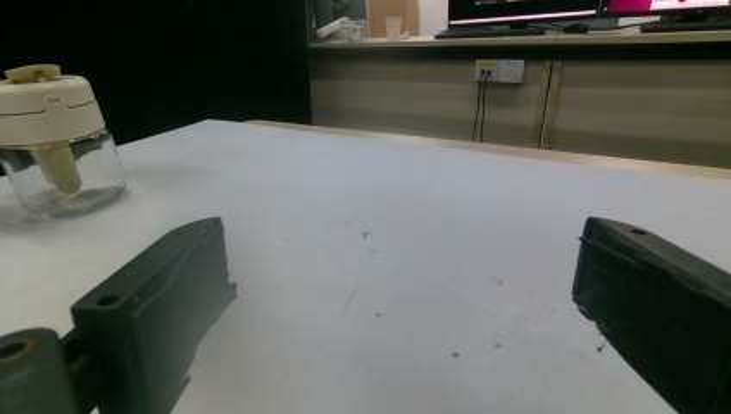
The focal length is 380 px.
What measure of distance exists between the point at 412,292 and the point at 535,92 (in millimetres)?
1375

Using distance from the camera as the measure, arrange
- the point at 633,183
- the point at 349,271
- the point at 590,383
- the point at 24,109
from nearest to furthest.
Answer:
the point at 590,383 → the point at 349,271 → the point at 24,109 → the point at 633,183

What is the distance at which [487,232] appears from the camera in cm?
27.8

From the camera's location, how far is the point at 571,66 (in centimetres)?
128.4

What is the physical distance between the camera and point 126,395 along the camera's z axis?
0.061 meters

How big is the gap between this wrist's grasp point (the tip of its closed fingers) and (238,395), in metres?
0.115

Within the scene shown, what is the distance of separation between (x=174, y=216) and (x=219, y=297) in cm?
28.0

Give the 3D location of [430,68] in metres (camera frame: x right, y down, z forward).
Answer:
(0.260, -0.553, 1.493)

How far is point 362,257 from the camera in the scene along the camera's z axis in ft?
0.846

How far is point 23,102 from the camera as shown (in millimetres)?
293

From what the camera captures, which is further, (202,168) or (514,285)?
(202,168)

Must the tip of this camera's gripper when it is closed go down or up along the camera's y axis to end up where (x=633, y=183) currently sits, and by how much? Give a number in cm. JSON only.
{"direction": "up", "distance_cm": 2.7}

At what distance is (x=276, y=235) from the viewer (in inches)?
11.49

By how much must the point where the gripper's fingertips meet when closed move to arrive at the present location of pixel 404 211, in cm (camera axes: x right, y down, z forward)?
(2.4, -0.3, 20.3)

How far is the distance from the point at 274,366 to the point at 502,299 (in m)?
0.128

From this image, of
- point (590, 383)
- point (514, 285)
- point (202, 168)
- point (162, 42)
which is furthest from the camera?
point (162, 42)

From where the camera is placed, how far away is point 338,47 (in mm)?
1620

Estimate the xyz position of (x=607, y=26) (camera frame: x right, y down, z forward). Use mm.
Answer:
(865, -641, 1324)

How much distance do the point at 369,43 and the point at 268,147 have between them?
1.206 metres

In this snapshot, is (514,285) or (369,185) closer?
(514,285)

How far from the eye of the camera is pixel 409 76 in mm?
1542

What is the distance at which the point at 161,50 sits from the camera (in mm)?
1006

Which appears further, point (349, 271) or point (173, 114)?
point (173, 114)

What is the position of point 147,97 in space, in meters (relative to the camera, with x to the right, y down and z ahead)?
(-0.576, -0.289, 0.987)

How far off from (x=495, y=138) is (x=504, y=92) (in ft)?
0.601

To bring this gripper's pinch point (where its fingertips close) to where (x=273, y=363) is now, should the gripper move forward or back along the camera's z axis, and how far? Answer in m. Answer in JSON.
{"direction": "forward", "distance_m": 0.069}

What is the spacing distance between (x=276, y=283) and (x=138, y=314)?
0.181m
